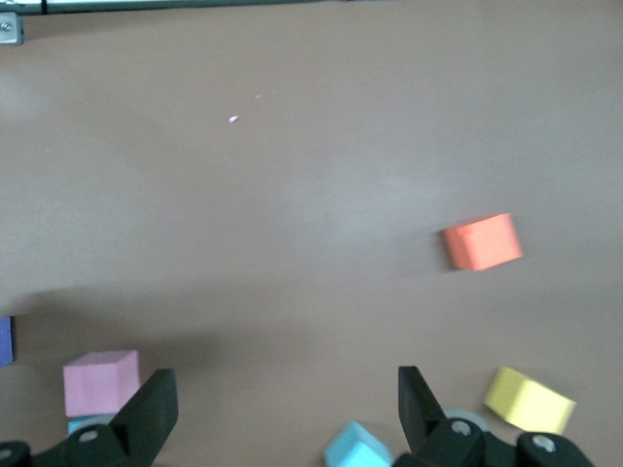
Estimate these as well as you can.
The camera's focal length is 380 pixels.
Q1. distance left right from fingers to the small matte light-blue cube at 353,448?
A) left 0.063 m B) right 0.063 m
A1. B

Q2. From the tips of the fingers, how far forward along the approach axis is the yellow block at 522,401?
A) 0.143 m B) 0.202 m C) 0.100 m D) 0.288 m
A2. D

Q3. Would the gripper have to move left or right to meet the pink block at 102,381?
A) right B) left
A3. B

Q4. lateral offset of the yellow block at 522,401 from the gripper fingers?
A) right 0.278 m B) left 0.278 m
A4. A

Q5. Report the distance the small matte light-blue cube at 353,448 lies ahead of the fingertips along the gripper's heading.
A) 0.144 m B) 0.277 m
A5. B

